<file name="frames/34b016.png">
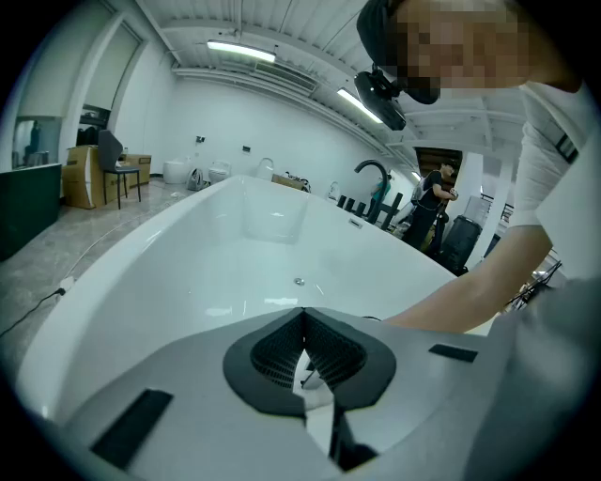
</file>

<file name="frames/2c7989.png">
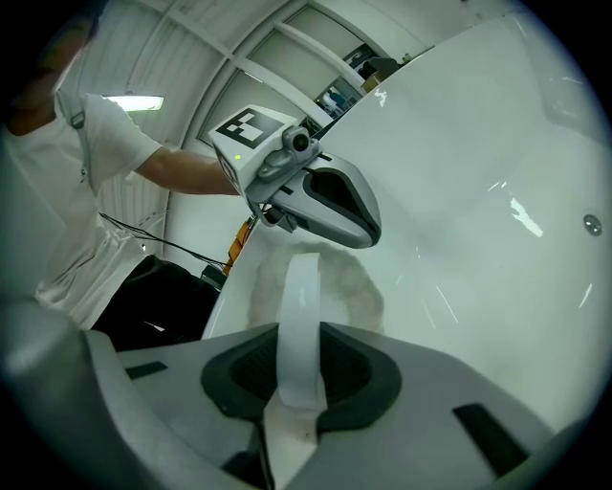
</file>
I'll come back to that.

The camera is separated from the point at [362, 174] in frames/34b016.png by 4.08 m.
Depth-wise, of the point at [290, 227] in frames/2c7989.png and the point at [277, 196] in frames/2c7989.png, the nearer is the point at [277, 196] in frames/2c7989.png.
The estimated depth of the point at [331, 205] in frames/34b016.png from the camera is 0.97 m.
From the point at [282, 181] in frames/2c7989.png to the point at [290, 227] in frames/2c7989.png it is 0.09 m.
